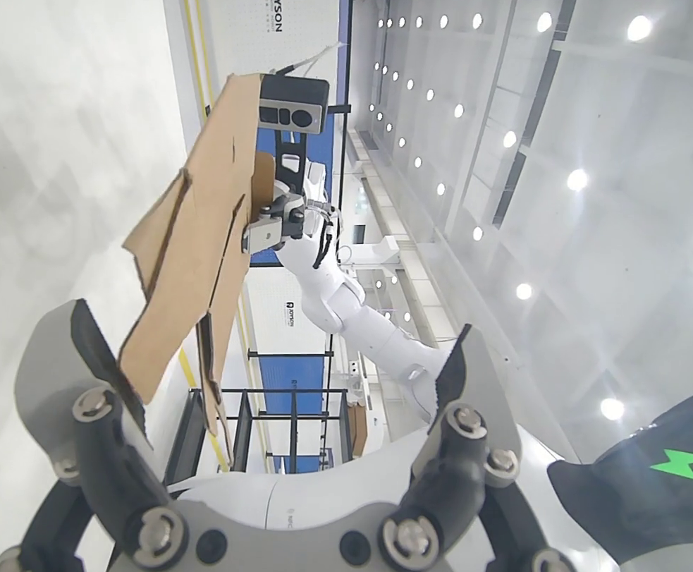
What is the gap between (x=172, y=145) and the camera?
1.704 feet

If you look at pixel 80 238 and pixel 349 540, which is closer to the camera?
pixel 349 540

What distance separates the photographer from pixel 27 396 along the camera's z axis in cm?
6.3

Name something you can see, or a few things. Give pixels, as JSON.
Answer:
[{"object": "carton", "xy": [202, 235]}]

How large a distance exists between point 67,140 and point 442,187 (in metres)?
6.45

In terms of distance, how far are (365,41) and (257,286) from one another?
612.4 centimetres

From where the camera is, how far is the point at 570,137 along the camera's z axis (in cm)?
422.9

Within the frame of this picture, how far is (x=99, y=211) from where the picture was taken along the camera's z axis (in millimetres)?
311

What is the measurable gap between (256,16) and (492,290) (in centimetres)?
453.3

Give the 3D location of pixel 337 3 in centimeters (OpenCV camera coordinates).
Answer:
(-5.9, -200.0, 245.4)

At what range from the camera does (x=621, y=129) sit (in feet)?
11.98

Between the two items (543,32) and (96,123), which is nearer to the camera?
(96,123)

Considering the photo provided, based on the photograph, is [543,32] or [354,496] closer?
[354,496]

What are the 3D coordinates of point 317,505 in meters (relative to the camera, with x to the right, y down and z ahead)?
(-0.041, 0.335, 0.491)

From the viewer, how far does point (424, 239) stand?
6.67m

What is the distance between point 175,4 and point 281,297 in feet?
8.72

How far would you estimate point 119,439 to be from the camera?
0.06 metres

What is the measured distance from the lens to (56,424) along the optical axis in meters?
0.06
